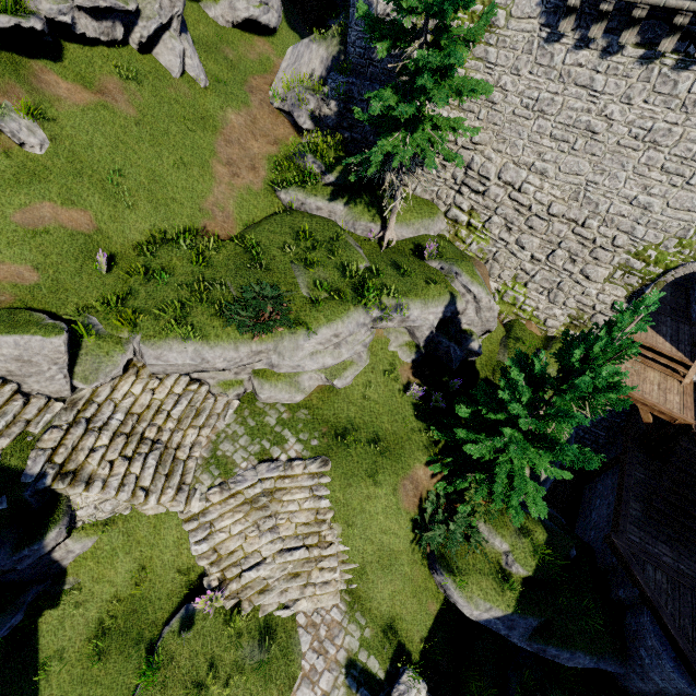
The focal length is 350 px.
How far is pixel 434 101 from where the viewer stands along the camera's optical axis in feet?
30.3

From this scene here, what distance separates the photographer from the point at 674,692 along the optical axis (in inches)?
372

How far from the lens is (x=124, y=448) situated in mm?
9515

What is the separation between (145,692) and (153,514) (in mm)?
3785

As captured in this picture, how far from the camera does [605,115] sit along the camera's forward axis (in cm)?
1104

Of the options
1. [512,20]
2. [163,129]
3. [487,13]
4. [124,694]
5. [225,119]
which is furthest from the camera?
[225,119]

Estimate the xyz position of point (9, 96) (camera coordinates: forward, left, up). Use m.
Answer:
(10.22, 9.89, 7.34)

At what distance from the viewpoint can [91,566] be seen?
9.17 metres

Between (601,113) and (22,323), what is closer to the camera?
(22,323)

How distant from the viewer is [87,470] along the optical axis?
8.75 meters

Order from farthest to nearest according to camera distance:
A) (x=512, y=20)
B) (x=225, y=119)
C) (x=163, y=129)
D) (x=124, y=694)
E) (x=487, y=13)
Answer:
(x=225, y=119)
(x=163, y=129)
(x=512, y=20)
(x=487, y=13)
(x=124, y=694)

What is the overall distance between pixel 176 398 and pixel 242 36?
18.6m

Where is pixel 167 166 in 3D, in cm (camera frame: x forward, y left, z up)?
(1279, 659, 663)

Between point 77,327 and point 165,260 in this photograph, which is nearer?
point 77,327

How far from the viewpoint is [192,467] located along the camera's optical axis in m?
10.1

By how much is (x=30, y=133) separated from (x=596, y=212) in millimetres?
18512

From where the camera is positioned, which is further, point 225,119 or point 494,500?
point 225,119

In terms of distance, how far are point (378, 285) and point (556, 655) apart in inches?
479

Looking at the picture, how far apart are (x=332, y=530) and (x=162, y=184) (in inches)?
515

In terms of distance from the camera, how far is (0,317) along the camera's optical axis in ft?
28.5

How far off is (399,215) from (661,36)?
340 inches

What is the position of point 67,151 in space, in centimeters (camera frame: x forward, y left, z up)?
(1096, 879, 615)

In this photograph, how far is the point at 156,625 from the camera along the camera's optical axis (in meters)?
8.95
